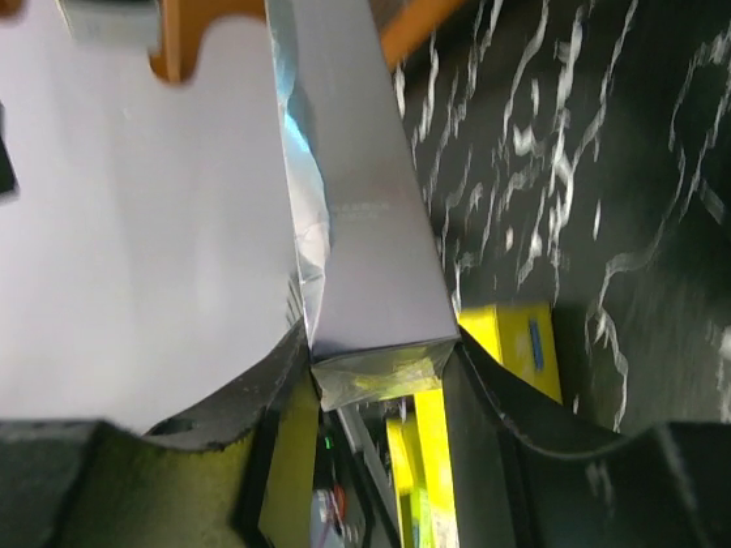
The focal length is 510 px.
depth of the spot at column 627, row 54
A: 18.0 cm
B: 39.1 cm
A
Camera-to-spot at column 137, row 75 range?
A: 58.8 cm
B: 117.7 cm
A
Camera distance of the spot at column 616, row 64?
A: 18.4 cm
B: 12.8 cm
A
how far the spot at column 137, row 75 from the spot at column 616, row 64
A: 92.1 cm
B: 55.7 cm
B
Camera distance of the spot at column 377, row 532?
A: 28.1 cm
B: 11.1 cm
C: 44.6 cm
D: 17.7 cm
C
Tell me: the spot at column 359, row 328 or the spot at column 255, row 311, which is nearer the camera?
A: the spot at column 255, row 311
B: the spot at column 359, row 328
B
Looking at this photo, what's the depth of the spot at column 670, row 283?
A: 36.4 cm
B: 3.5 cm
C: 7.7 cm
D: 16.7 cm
D
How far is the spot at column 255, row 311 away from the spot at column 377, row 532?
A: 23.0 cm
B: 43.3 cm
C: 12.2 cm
B
